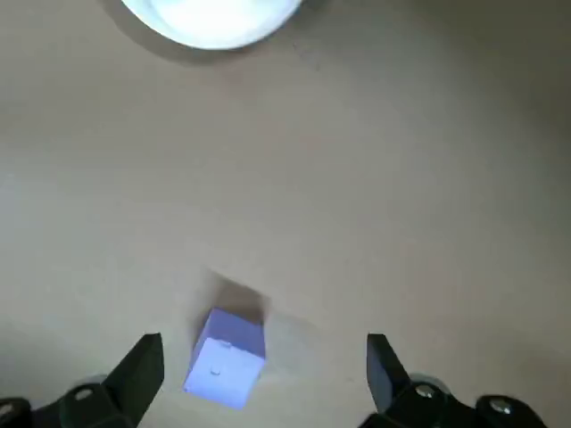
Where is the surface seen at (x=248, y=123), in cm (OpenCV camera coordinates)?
(-3.7, -8.9, 33.5)

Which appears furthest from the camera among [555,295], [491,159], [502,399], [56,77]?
[555,295]

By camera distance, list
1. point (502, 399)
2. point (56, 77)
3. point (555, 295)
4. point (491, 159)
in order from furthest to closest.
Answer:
point (555, 295) → point (491, 159) → point (56, 77) → point (502, 399)

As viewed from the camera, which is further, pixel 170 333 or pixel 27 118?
pixel 170 333

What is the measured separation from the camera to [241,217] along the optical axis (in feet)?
1.155

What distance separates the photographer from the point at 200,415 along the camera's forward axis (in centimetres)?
38.9

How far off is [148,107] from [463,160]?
0.323m

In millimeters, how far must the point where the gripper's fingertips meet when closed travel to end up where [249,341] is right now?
179

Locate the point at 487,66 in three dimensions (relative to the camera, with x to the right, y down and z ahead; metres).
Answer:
(0.204, -0.152, 0.348)

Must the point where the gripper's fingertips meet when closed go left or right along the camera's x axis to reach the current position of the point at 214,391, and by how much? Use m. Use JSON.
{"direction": "left", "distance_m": 0.055}

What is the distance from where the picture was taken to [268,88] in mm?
330

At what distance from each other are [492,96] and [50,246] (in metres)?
0.472

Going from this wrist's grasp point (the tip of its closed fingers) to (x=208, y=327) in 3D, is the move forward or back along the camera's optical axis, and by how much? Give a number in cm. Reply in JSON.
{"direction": "forward", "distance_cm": 16.5}

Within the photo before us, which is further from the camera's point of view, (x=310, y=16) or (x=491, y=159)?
(x=491, y=159)

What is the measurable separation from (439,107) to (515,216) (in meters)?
0.152

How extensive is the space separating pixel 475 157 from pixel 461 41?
0.385 ft

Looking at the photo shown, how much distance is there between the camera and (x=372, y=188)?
0.360 m

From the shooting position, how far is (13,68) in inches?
12.07

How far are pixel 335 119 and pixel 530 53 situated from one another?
21.2cm

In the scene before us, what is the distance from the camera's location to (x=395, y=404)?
0.094 meters

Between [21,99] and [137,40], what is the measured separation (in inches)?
4.66

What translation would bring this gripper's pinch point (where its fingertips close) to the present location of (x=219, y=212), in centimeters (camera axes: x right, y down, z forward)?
(-6.0, -5.8, 19.3)

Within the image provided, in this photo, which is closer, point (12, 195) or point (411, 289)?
point (12, 195)

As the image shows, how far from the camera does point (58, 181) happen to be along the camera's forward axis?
32.8 centimetres

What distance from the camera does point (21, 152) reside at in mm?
320

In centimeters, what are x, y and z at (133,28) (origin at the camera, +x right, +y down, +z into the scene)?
(-13.8, -16.9, 30.9)

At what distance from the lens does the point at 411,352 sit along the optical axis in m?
0.401
